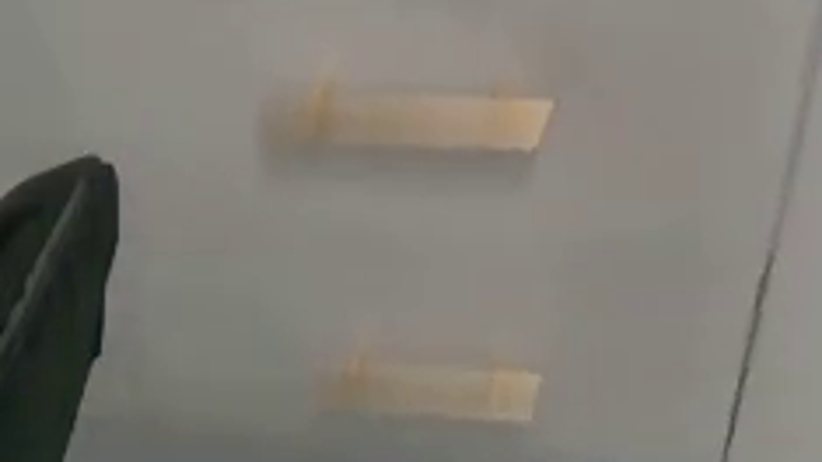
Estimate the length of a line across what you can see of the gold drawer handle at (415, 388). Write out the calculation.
Real size ≈ 14.8 cm
Opposite edges: (331, 381), (536, 399)
Size in pixels = √((536 − 331)² + (399 − 381)²) = 206 px
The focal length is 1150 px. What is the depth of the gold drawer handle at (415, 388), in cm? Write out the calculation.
Distance from the camera = focal length × real size ÷ size in pixels = 1150 × 14.8 ÷ 206 = 82.6 cm
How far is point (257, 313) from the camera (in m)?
0.78
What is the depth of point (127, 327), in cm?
80.4
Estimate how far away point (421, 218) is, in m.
0.69
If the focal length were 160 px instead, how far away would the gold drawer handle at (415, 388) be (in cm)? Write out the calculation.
Distance from the camera = focal length × real size ÷ size in pixels = 160 × 14.8 ÷ 206 = 11.5 cm
